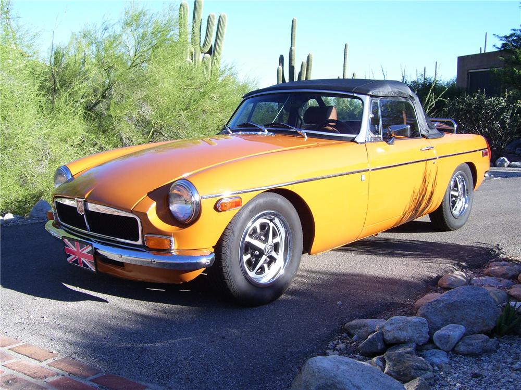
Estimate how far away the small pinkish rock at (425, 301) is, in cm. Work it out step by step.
Edge pixels: (414, 309), (440, 293)
Physical size ~ 21.6 cm
Size in the image = sqrt((440 - 414)**2 + (309 - 293)**2) = 31 px
Focal length ~ 520 px
Distance = focal length * physical size / size in the image = 520 * 21.6 / 31 = 362.3 cm
